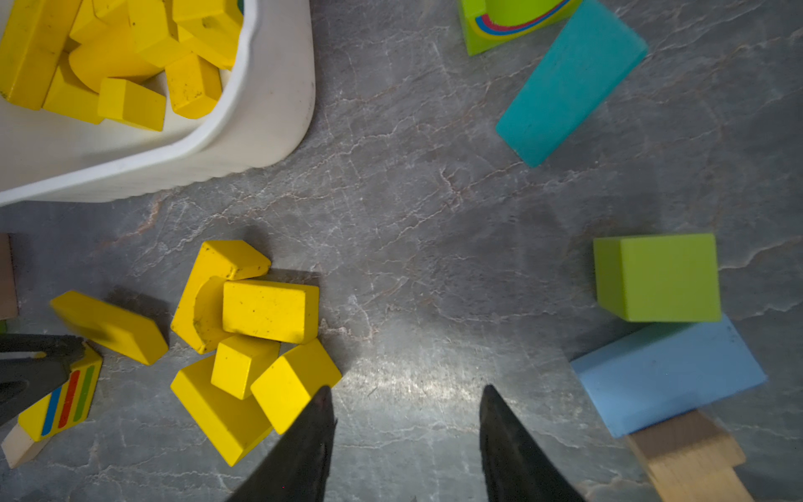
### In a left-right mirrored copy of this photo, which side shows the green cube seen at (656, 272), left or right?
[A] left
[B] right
[A]

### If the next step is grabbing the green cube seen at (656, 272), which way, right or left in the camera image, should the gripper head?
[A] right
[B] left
[A]

